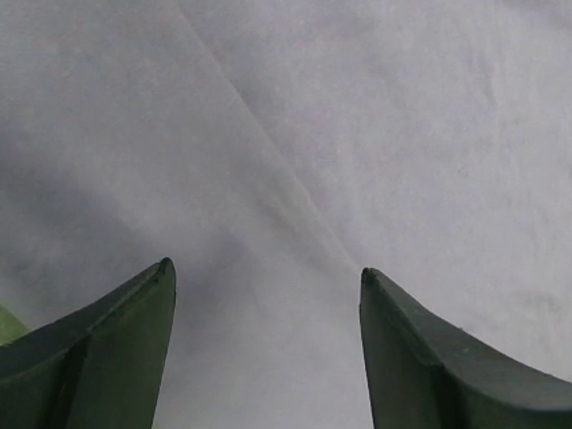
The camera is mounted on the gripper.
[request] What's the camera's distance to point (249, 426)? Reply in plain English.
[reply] About 24.3 centimeters.
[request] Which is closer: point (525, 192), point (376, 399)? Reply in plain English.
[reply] point (376, 399)
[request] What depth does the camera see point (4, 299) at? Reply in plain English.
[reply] That's 16.6 centimeters.
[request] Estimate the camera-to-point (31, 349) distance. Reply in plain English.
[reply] 8.5 centimeters.
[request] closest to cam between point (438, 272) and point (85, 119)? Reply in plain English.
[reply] That would be point (85, 119).
